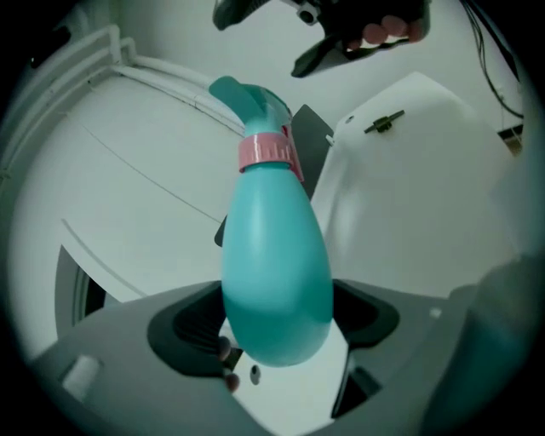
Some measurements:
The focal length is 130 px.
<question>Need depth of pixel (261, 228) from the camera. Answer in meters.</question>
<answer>Around 0.073 m.</answer>
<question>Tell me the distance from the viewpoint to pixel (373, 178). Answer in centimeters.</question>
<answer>Around 28.8 cm.</answer>
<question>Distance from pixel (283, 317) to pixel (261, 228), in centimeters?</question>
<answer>approx 5.3 cm</answer>
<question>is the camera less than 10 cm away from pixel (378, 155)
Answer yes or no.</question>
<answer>No.</answer>
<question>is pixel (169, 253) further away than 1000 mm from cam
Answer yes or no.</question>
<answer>No.</answer>
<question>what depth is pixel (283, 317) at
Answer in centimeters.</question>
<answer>6.2 cm, roughly.</answer>
